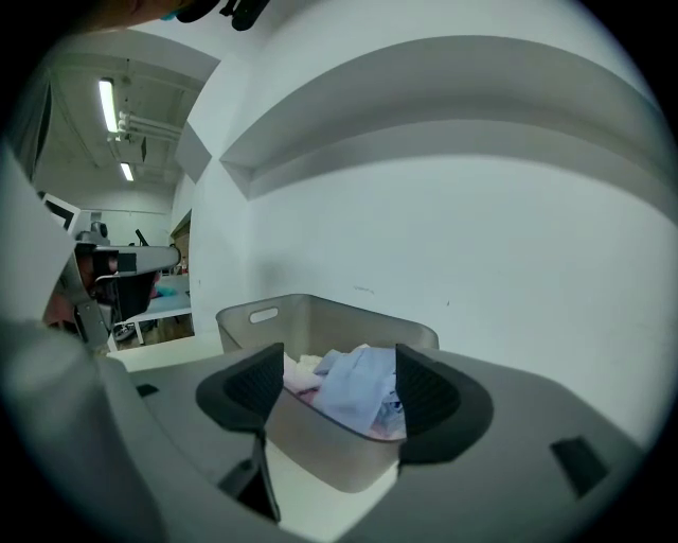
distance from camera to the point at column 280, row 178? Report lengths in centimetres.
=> 49.5 cm.
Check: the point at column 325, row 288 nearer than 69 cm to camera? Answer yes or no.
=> Yes.
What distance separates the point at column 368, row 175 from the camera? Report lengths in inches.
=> 12.9 in.
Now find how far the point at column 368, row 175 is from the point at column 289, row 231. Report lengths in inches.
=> 10.9 in.
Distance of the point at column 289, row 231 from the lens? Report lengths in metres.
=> 0.473 m.
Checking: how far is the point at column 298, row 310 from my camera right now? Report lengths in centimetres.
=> 42.1 cm.
